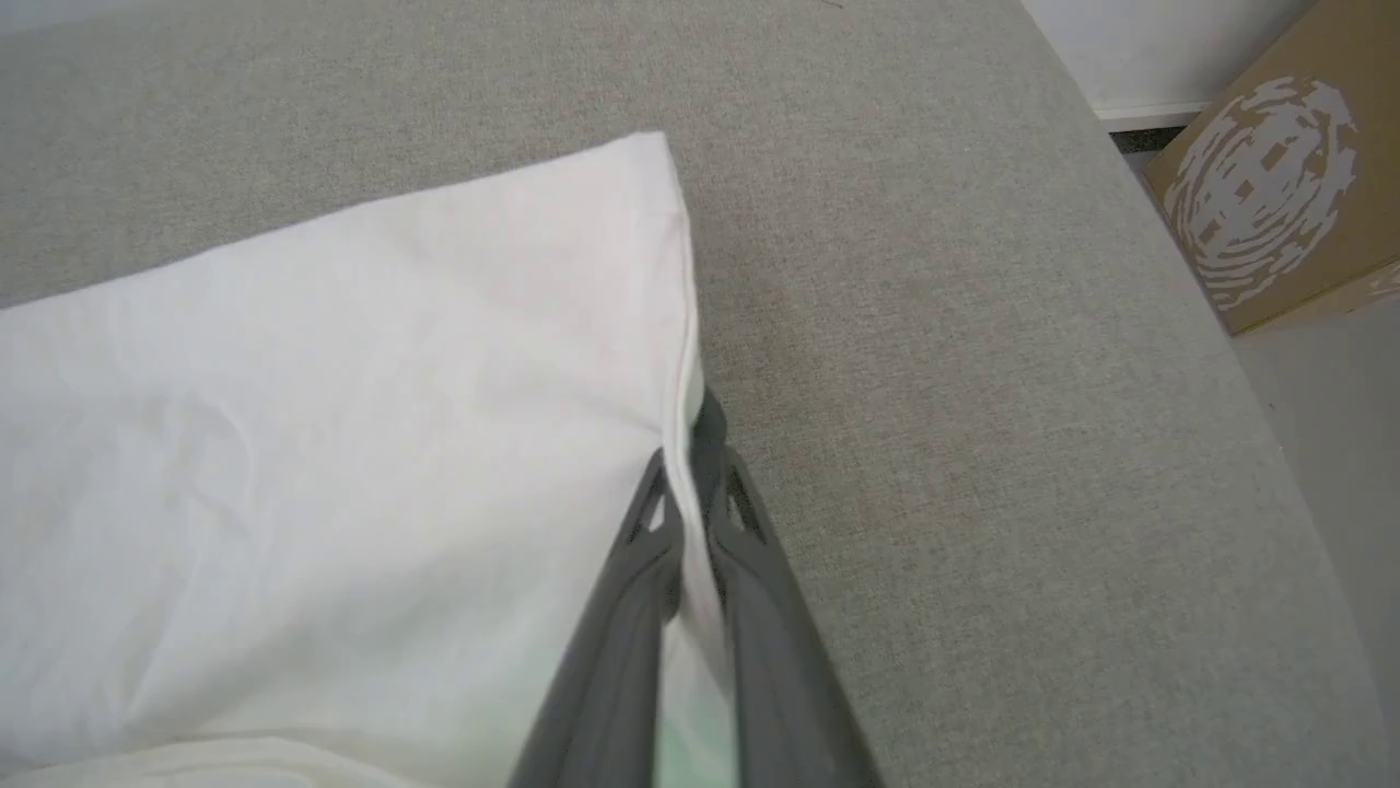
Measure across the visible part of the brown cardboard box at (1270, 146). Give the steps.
True size ≈ 28.6 cm
Edge pixels: (1270, 45), (1270, 329)
Size in the image = 329 - 45 = 284 px
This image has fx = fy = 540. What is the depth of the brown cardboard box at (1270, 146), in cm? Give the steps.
Depth = focal length · true size / size in the image = 540 · 28.6 / 284 = 54.4 cm
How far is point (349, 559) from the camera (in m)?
0.137
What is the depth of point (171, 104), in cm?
20.3
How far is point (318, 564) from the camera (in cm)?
13.6
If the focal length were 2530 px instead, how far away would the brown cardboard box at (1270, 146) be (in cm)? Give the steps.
Depth = focal length · true size / size in the image = 2530 · 28.6 / 284 = 254.8 cm
